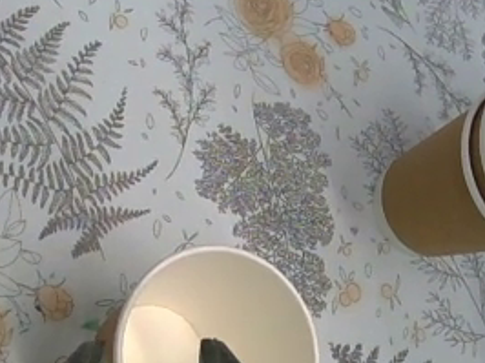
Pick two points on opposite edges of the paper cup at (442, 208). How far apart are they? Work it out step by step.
Physical size: about 6.3 cm
Edge pixels: (424, 141), (455, 252)
Size in the image = sqrt((455 - 424)^2 + (252 - 141)^2) = 115 px
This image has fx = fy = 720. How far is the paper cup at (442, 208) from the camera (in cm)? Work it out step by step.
Distance from the camera = focal length * physical size / size in the image = 720 * 6.3 / 115 = 39.4 cm
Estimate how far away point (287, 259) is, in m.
0.41
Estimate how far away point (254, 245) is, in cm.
40.1
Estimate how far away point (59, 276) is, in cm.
36.0
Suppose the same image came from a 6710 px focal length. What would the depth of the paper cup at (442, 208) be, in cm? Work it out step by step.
Distance from the camera = focal length * physical size / size in the image = 6710 * 6.3 / 115 = 367.6 cm
